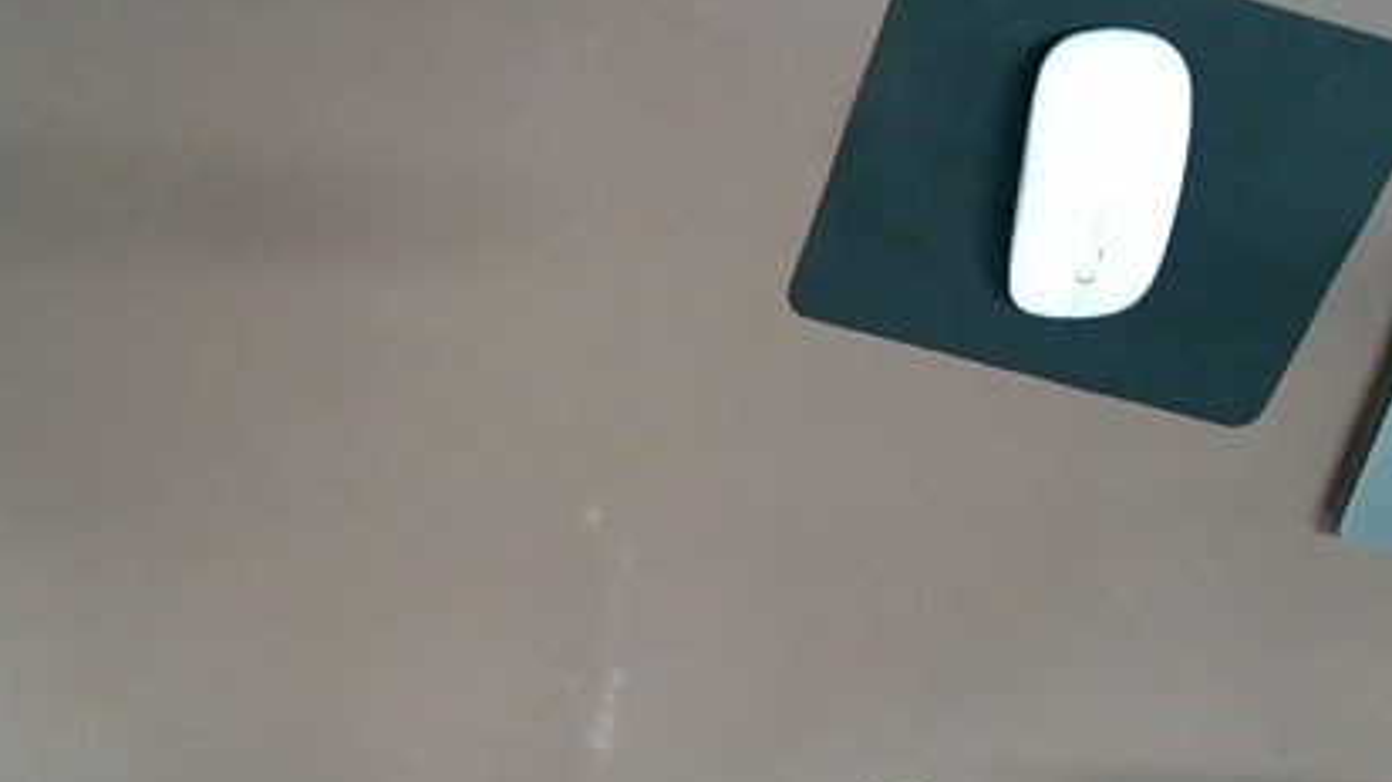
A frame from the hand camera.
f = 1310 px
Question: What's the real length of the mouse, longest dimension?
Answer: 11.0 cm.

